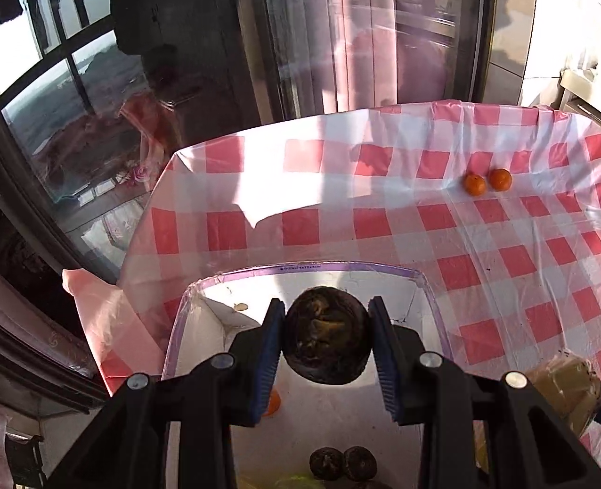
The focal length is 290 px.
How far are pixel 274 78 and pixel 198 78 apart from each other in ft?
0.750

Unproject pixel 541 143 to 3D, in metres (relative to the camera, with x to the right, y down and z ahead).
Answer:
(0.481, -0.204, 0.410)

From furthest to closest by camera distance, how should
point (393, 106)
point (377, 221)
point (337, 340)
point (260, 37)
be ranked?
point (377, 221) > point (393, 106) > point (260, 37) > point (337, 340)

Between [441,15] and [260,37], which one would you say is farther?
[441,15]

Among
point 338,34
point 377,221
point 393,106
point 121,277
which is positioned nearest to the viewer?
point 121,277

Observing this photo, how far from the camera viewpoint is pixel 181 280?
14.02 inches

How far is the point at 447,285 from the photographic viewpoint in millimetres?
373

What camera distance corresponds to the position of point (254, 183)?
0.421 meters

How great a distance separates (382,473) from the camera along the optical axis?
24.1 cm

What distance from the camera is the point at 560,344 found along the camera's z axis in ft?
0.891

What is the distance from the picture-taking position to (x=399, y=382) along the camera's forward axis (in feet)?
0.233

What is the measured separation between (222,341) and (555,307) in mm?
491

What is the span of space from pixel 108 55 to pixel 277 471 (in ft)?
6.653

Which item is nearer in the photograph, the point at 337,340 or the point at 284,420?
the point at 337,340

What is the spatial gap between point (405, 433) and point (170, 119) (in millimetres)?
676

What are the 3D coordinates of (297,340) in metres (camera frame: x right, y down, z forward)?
(-0.002, 0.036, 0.106)

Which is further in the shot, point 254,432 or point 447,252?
point 447,252

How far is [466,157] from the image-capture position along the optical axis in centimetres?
44.5

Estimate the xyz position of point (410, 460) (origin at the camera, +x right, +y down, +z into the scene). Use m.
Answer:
(0.116, 0.245, 0.243)

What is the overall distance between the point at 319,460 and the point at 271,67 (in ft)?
1.660

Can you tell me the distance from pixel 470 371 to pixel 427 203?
0.971 feet

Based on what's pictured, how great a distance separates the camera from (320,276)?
0.982 feet

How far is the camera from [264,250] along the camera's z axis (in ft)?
1.436
